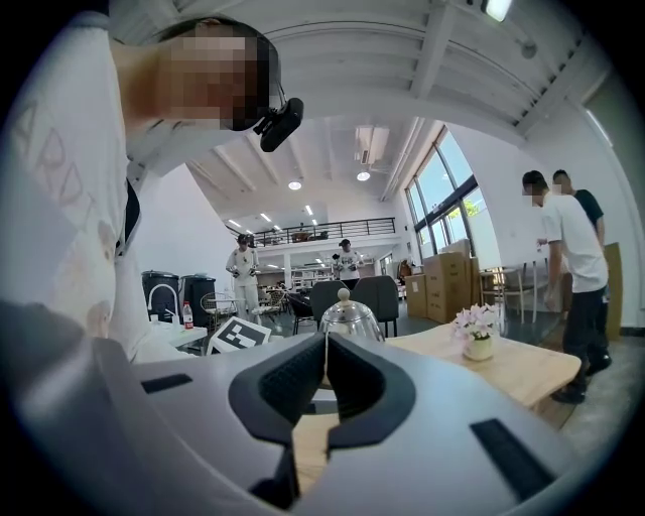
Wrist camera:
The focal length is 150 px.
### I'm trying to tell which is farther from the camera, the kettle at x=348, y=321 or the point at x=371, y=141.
The point at x=371, y=141

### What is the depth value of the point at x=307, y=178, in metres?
About 6.680 m

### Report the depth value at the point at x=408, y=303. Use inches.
About 114.1 in

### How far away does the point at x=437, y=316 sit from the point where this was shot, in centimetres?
About 208.4 cm

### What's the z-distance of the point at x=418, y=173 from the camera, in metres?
About 4.728 m

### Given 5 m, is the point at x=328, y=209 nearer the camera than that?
No

